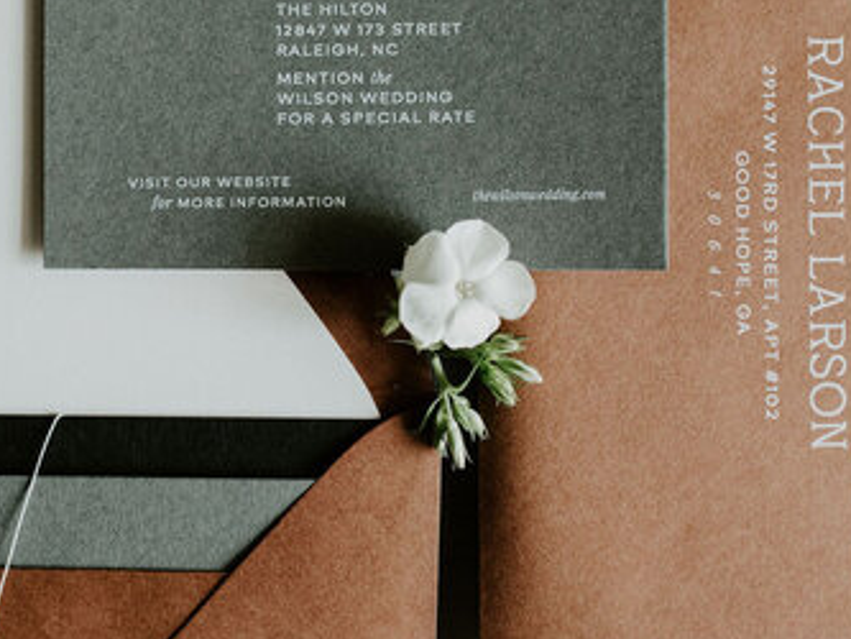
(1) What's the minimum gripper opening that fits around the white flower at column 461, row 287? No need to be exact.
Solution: 2 centimetres
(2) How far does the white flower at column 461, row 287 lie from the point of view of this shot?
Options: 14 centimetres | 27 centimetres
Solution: 27 centimetres
